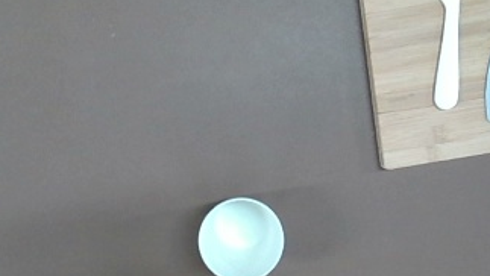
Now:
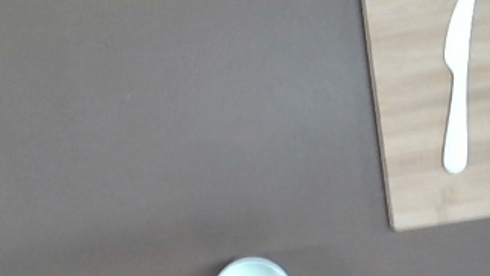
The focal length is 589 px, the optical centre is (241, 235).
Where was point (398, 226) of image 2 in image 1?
[388, 165]
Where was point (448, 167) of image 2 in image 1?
[439, 104]
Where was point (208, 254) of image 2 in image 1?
[197, 195]
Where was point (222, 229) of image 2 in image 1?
[210, 171]
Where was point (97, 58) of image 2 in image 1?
out of view
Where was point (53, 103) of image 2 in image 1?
[36, 43]
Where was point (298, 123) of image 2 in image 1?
[286, 60]
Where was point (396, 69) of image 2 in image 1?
[387, 2]
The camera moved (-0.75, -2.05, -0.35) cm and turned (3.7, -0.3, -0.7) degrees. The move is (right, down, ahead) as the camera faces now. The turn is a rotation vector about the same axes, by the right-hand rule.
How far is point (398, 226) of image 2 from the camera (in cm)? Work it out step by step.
Match in image 1: (388, 165)
Lens distortion: small
With the camera's turn undone = (388, 165) rotated by (-3.7, 0.3, 0.7) degrees = (391, 205)
Parallax in y = 205 - 226 = -21 px
Pixels from centre = 205 - 235 = -30 px
Depth = (focal length * move down - pixels from centre * move ahead) / parallax = (589 * (-2.05) - (-30) * (-0.35)) / (-21) = (-1207.45 - 10.5) / (-21) = -1217.95 / (-21) = 58.0 cm
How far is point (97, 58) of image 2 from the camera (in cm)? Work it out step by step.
Match in image 1: out of view, so can't triangulate
Depth ≈ 57.4 cm
